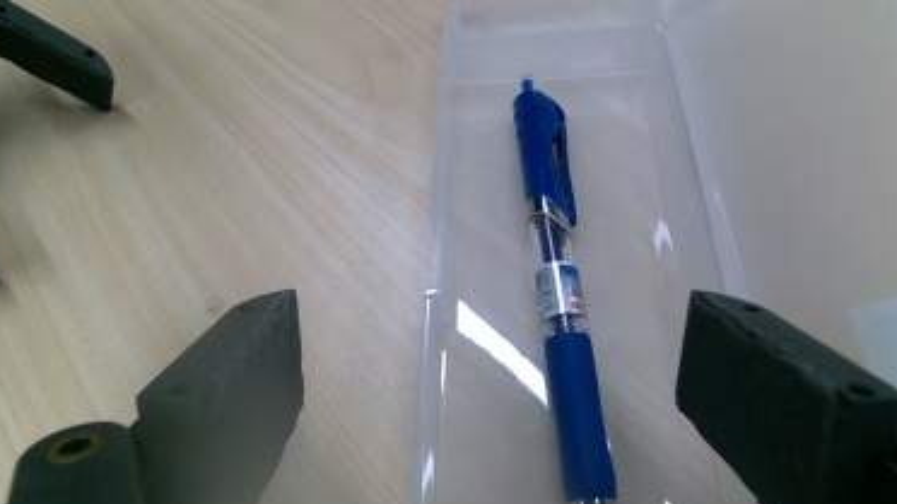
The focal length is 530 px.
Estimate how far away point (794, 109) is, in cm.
17.1
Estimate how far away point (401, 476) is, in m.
0.131
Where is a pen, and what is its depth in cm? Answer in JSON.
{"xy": [587, 464], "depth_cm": 11.6}
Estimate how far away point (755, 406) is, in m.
0.075
